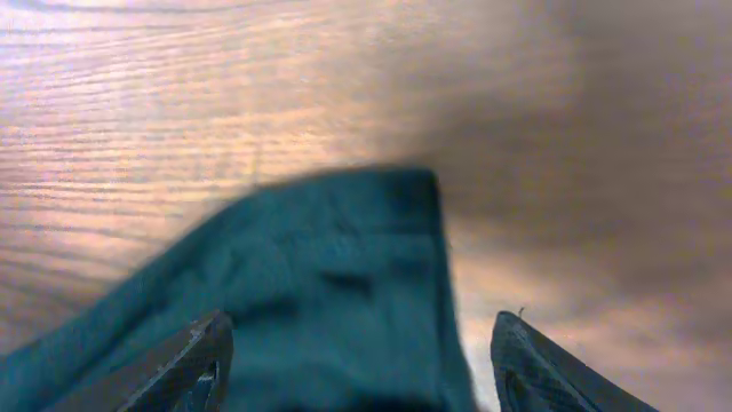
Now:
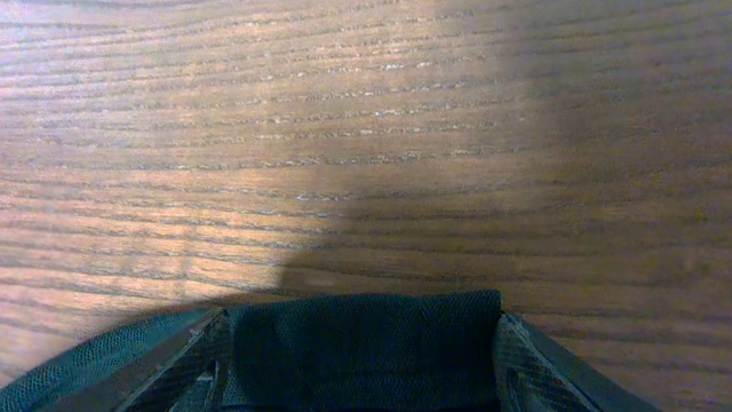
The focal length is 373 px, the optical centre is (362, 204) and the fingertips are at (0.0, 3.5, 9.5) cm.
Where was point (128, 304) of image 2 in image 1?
[223, 195]
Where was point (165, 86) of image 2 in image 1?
[228, 63]
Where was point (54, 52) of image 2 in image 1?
[147, 45]
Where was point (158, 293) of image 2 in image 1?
[241, 187]
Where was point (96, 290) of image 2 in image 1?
[202, 189]
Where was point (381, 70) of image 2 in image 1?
[365, 45]
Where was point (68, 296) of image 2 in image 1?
[184, 195]
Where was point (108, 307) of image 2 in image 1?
[212, 198]
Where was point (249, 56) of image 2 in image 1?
[281, 41]
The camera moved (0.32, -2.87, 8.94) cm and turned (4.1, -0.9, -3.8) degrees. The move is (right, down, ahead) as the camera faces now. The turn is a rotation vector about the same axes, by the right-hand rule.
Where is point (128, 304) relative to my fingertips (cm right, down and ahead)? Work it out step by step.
Same point in image 1: (223, 195)
Lens distortion: small
Corrected for the turn = (223, 195) rotated by (-4.1, 0.9, 3.8) degrees = (230, 213)
Parallax in x = 230 - 128 = 102 px
Pixels from centre = 230 - 362 = -132 px
Depth = (focal length * move right - pixels from centre * move ahead) / parallax = (373 * 0.32 - (-132) * 8.94) / 102 = (119.36 - (-1180.08)) / 102 = 1299.44 / 102 = 12.7 cm
Right of the camera ≈ -8.1 cm
Down from the camera ≈ 3.5 cm
From the fingertips = (right, down, depth) - fingertips = (-8.1, 3.5, 12.7) - (0.0, 3.5, 9.5) = (-8.1, 0.0, 3.2) cm
Between the fingers? no
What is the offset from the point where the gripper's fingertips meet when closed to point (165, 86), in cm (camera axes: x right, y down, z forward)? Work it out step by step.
Same point in image 1: (228, 63)
Lens distortion: small
Corrected for the turn = (228, 63) rotated by (-4.1, 0.9, 3.8) degrees = (246, 85)
Parallax in x = 246 - 165 = 81 px
Pixels from centre = 246 - 362 = -116 px
Depth = (focal length * move right - pixels from centre * move ahead) / parallax = (373 * 0.32 - (-116) * 8.94) / 81 = (119.36 - (-1037.04)) / 81 = 1156.4 / 81 = 14.3 cm
Right of the camera ≈ -7.7 cm
Down from the camera ≈ -4.6 cm
From the fingertips = (right, down, depth) - fingertips = (-7.7, -4.6, 14.3) - (0.0, 3.5, 9.5) = (-7.7, -8.1, 4.8) cm
Between the fingers? no
